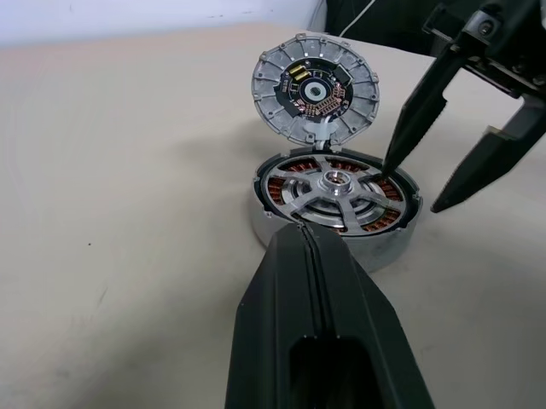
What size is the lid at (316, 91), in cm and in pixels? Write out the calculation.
Actual size ≈ 8.1 cm
Edge pixels: (252, 77), (378, 105)
Apparent size = √((378 - 252)² + (105 - 77)²) = 129 px
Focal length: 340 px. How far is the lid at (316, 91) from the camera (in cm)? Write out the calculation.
Depth = focal length × actual size / apparent size = 340 × 8.1 / 129 = 21.3 cm
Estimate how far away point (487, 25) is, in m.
0.146
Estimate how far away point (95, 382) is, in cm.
11.7
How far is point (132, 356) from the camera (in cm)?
12.6
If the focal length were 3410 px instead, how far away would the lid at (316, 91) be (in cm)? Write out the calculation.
Depth = focal length × actual size / apparent size = 3410 × 8.1 / 129 = 214.1 cm
